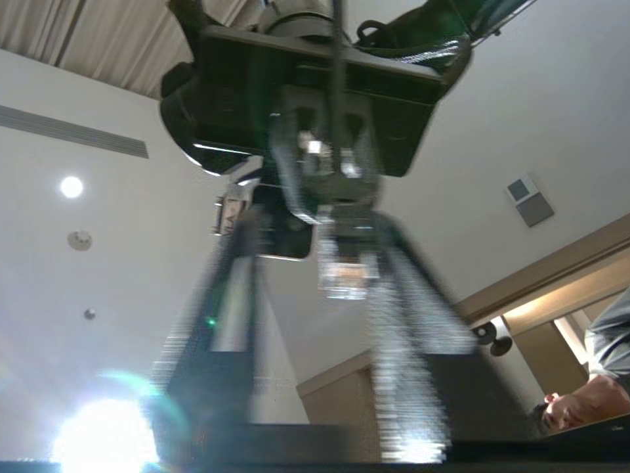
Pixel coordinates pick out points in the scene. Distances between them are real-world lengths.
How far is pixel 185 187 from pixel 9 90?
3.079ft

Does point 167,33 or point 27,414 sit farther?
point 167,33

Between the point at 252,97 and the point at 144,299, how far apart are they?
5.881 ft

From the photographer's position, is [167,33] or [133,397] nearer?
[133,397]

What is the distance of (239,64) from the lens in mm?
183

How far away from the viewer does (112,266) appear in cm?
177.8

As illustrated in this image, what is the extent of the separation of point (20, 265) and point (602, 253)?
2.025 meters

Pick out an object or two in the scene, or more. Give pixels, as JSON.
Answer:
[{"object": "plug", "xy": [344, 272]}]

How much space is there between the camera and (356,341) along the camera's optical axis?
6.015 feet

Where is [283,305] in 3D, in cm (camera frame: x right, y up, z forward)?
(-16.2, -34.5, 212.8)

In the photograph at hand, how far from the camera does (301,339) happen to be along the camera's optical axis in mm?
2042

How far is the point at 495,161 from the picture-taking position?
5.157 ft

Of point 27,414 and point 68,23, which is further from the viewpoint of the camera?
point 68,23

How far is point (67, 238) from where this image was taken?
1.711 m

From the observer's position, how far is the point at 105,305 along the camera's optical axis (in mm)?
1673

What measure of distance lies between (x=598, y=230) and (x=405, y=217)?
2.134 ft

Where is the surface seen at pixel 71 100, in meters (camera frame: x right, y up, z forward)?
(-1.260, 0.707, 2.096)

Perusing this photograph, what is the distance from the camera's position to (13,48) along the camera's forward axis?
1.996 metres
